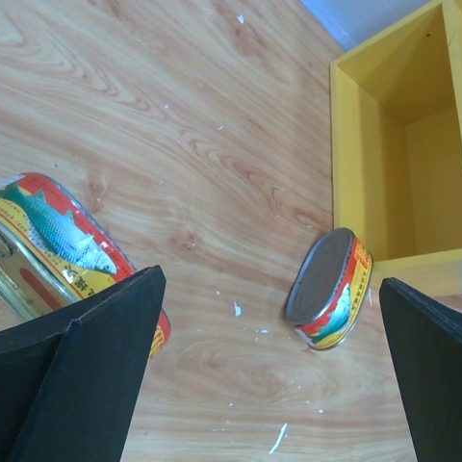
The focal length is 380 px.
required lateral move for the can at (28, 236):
left
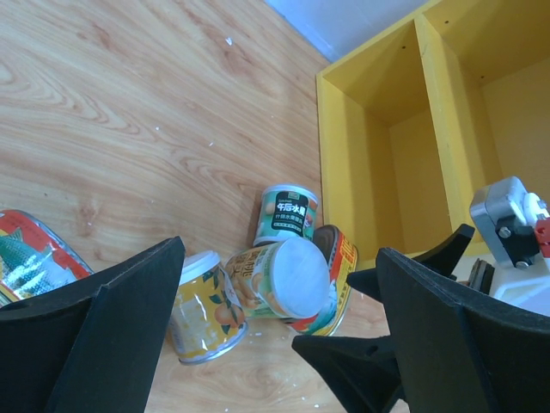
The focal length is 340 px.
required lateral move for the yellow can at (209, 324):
left
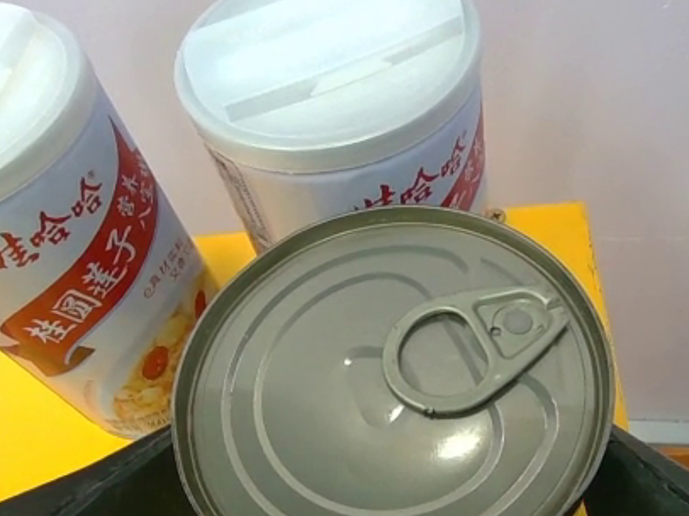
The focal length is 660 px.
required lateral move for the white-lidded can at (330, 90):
left
